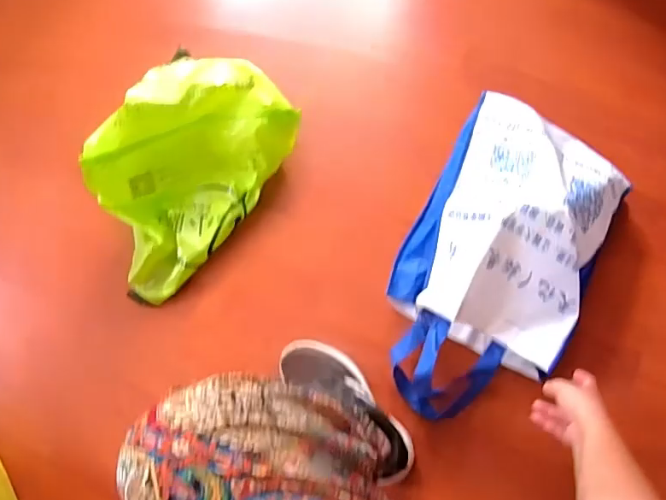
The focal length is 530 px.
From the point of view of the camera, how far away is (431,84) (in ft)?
2.84

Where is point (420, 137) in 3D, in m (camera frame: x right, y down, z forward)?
(0.140, -0.184, 0.833)

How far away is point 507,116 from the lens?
2.375 feet

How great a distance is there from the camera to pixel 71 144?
84.3 centimetres

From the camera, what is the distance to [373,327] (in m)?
0.73

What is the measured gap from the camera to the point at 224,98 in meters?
0.76

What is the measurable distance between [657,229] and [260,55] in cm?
76.2

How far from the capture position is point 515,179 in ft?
2.24

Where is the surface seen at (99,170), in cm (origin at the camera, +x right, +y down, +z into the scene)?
(-34.9, -13.1, 73.8)

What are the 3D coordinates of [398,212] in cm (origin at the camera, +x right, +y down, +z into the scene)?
(9.9, -5.9, 80.2)

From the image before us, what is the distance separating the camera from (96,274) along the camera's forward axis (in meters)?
0.79

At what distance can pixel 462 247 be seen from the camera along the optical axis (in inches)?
27.34

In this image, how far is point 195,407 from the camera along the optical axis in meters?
0.34
